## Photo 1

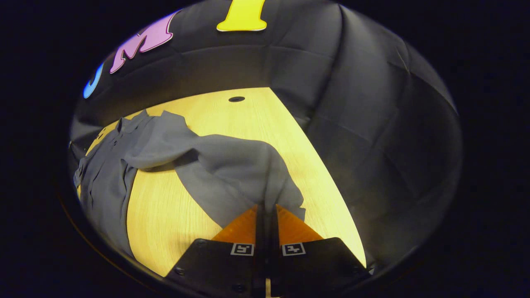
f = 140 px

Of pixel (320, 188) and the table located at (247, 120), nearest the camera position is pixel (320, 188).
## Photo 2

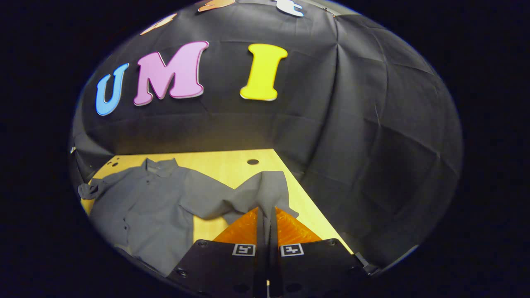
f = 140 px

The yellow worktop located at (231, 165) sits 0.561 m from the camera.
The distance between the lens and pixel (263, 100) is 0.551 m.
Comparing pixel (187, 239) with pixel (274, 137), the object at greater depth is pixel (274, 137).
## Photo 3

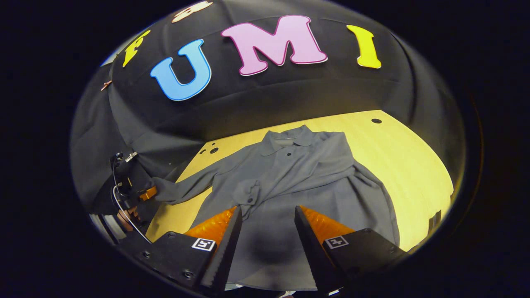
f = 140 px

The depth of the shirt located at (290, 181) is 0.336 m.
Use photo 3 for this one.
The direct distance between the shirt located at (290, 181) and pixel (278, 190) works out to 0.040 m.
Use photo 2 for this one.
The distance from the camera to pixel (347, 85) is 0.474 m.
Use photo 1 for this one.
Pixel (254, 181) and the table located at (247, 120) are 0.188 m apart.
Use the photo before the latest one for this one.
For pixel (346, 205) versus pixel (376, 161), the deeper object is pixel (346, 205).
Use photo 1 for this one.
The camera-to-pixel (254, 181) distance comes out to 0.168 m.
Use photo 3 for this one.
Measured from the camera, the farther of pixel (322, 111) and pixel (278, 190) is pixel (322, 111).
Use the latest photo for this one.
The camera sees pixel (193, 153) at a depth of 0.753 m.
